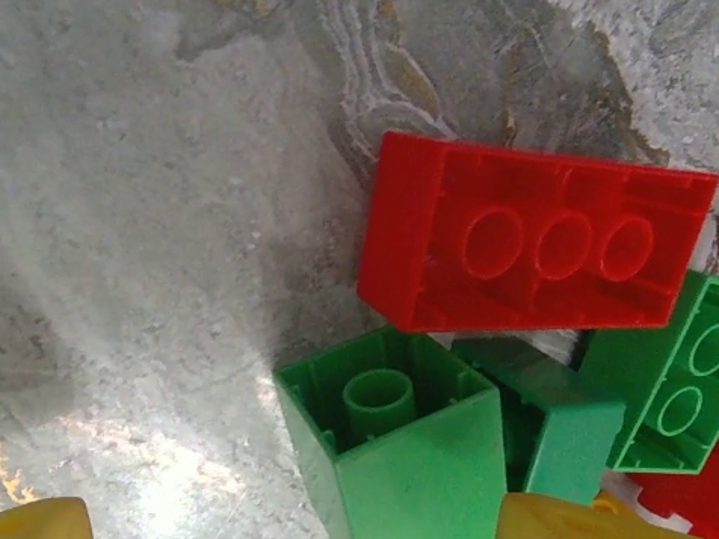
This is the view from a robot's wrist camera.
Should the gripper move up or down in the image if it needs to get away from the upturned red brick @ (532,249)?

down

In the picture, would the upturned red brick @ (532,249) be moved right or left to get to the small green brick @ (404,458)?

left

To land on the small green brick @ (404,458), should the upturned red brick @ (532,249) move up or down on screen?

down

